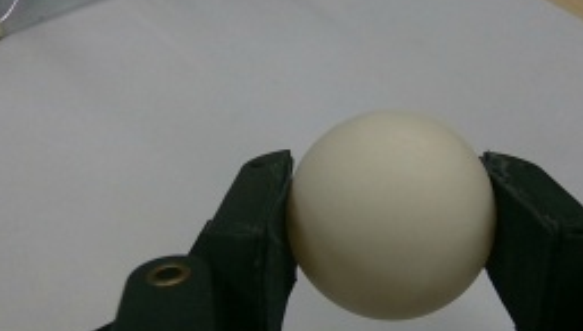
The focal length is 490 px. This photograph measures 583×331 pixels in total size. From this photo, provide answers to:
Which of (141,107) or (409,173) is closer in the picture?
(409,173)

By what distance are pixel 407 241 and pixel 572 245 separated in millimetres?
23

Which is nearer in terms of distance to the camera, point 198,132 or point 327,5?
point 198,132

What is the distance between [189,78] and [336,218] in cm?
24.3

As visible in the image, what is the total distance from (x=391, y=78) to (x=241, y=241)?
0.862 ft

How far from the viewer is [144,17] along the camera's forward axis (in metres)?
0.333

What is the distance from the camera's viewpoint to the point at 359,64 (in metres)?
0.319

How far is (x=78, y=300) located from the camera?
0.220 metres

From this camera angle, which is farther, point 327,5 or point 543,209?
point 327,5

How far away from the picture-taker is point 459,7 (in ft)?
1.189

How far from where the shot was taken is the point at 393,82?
31.1cm

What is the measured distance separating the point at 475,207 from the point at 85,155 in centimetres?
23.2

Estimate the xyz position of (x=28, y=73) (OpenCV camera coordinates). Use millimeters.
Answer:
(-149, -52, 297)

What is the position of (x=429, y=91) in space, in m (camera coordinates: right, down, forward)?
(0.089, -0.047, 0.307)

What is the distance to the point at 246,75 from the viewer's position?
30.7 centimetres

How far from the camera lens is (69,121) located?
0.278 m

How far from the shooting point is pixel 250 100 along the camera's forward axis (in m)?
0.294

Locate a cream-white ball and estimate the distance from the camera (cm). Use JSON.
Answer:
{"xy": [389, 216], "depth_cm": 7.4}
